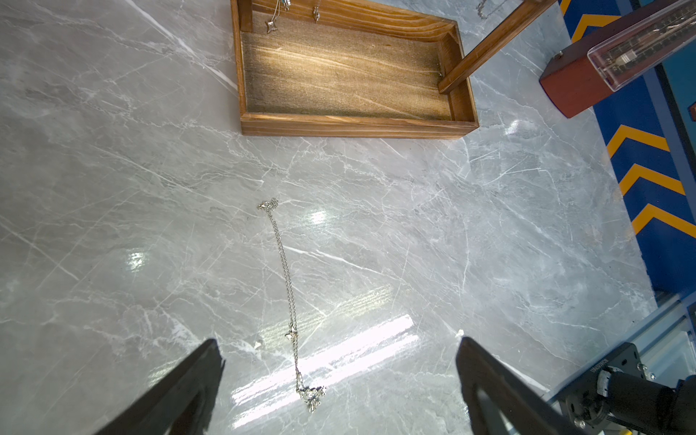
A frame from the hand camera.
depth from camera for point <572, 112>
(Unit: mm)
~445 mm
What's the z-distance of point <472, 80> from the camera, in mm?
~393 mm
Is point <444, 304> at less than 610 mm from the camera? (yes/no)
yes
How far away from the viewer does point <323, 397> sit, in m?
~0.247 m
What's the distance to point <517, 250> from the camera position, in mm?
~366 mm
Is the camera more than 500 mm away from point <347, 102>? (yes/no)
no
